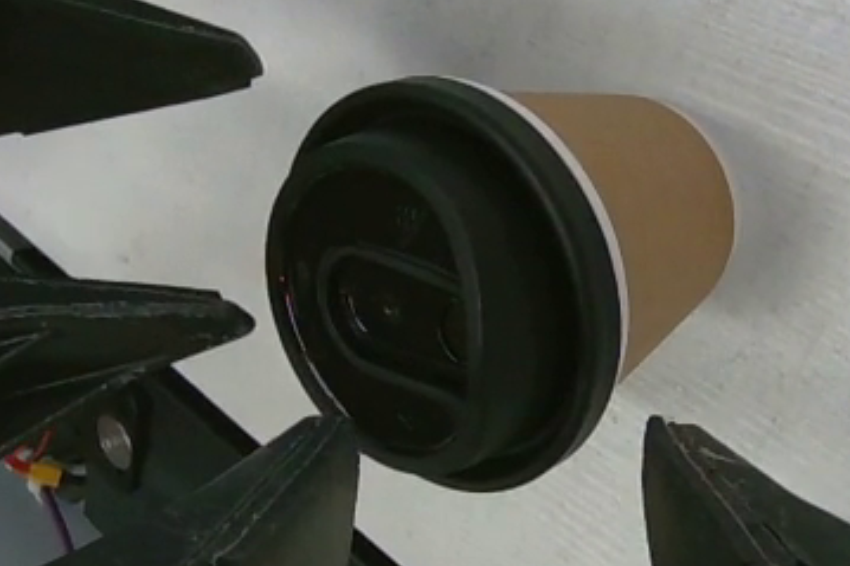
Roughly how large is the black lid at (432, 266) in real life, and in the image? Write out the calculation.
Actual span ≈ 8.6 cm
Edge pixels: (347, 97), (536, 474)
Span in pixels = √((536 - 347)² + (474 - 97)²) = 422 px
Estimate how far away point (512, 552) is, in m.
0.340
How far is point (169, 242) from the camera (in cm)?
42.5
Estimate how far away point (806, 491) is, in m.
0.262
